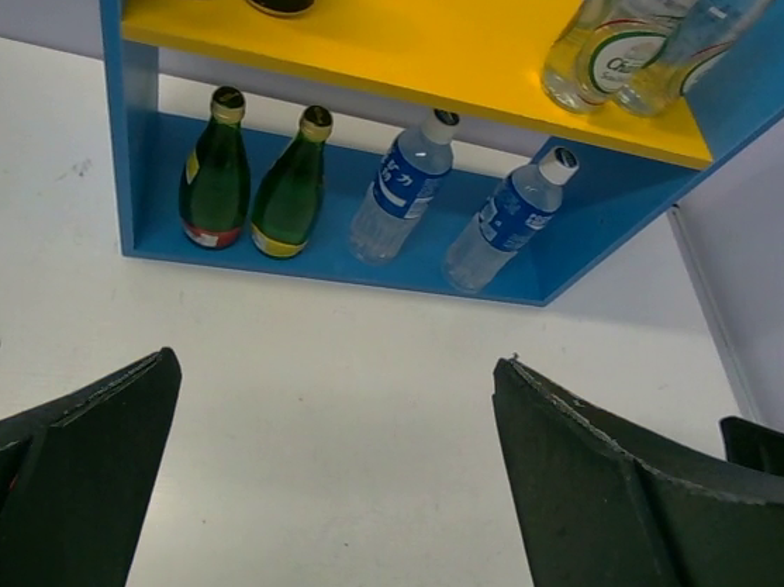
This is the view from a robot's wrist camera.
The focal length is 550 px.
Which is more close to camera, the yellow board located at [451, 35] or the plastic bottle located at [525, 200]?
(a) the yellow board (b) the plastic bottle
(a)

How much jaw opening does the plastic bottle located at [525, 200] require?
(a) 0.06 m (b) 0.04 m
(a)

Before I do anything, I need to know how wide the dark green bottle located at [213, 197] is.
(a) 0.25 m (b) 0.12 m (c) 0.06 m (d) 0.52 m
(c)

What's the depth to the dark green bottle located at [213, 197]?
(a) 0.51 m (b) 1.03 m
(a)

